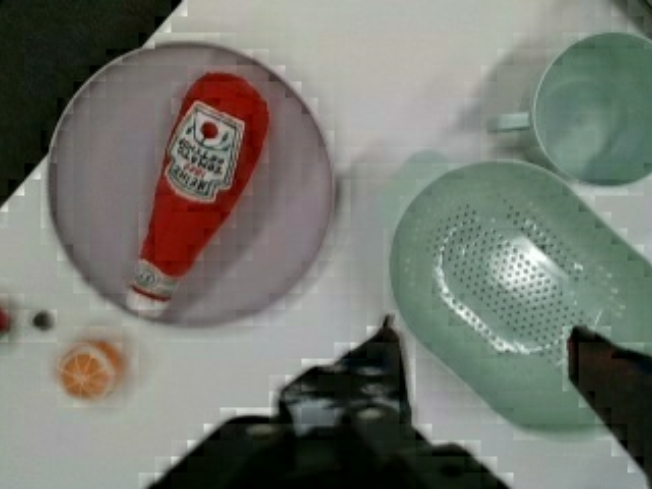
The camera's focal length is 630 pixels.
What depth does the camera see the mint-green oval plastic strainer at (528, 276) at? 543 mm
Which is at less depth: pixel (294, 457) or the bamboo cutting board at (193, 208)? This photo doesn't show any bamboo cutting board.
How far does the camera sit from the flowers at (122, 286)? I can't see the flowers here.
